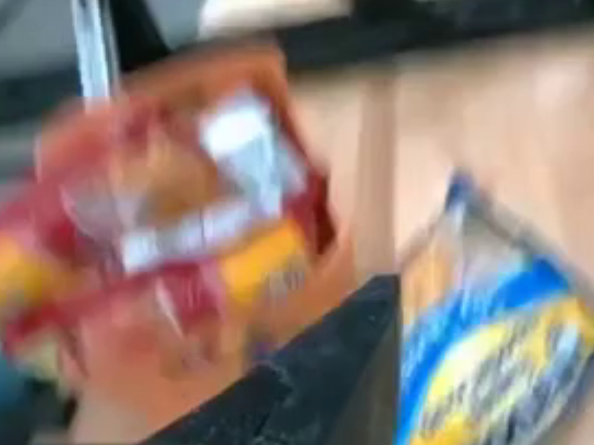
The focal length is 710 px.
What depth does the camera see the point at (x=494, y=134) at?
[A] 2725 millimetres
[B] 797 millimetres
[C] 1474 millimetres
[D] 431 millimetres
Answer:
D
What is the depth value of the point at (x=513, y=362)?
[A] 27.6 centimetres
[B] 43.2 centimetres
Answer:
A
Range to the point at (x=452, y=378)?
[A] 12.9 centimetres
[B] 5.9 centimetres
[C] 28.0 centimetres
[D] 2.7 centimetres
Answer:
C
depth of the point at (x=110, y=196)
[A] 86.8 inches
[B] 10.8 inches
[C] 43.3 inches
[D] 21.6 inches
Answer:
B
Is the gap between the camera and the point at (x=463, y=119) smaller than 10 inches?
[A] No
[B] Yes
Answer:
A
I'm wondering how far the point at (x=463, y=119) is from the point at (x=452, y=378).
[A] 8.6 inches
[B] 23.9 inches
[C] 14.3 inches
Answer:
A
